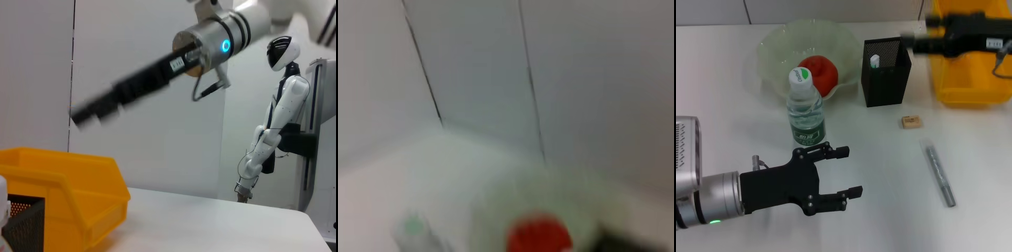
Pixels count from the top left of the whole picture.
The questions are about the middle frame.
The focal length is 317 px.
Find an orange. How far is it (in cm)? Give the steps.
Pixel: (540, 233)
Endpoints: (508, 234), (568, 234)
Apparent span = 568 − 508 = 60 px
Actual span ≈ 8.3 cm
Distance from the camera = focal length × actual span ÷ apparent span = 317 × 8.3 ÷ 60 = 43.9 cm
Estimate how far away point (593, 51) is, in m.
0.450
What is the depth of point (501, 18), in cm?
55.5
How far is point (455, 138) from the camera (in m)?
0.885
